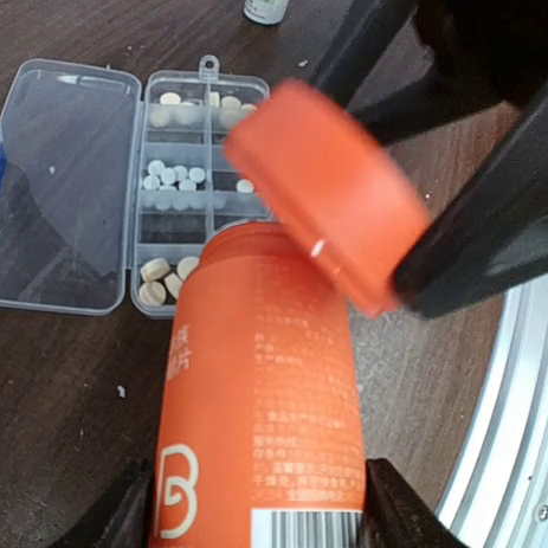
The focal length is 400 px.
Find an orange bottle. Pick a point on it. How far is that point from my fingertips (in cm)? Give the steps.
Where the fingertips would meet: pixel (260, 482), depth ≈ 9.3 cm
Orange bottle: pixel (259, 462), depth ≈ 7.0 cm
Ahead = object depth − fingertip depth = 7.0 − 9.3 = -2.3 cm
Right of the fingertips ≈ 0.0 cm
Down from the fingertips ≈ -1.8 cm
Total distance = √(ahead² + right² + down²) = √((-2.3)² + 0.0² + (-1.8)²) = 2.9 cm
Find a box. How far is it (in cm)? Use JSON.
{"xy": [64, 219], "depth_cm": 16.6}
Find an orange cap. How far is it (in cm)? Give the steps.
Location: (341, 195)
Edge pixels: (293, 236), (385, 154)
Apparent span = √((385 − 293)² + (236 − 154)²) = 123 px
Physical span ≈ 2.0 cm
Depth = focal length × physical span ÷ apparent span = 400 × 2.0 ÷ 123 = 6.5 cm
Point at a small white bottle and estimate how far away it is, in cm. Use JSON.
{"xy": [266, 0], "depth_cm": 22.6}
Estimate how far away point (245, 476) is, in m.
0.069
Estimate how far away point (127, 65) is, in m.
0.207
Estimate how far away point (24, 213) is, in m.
0.162
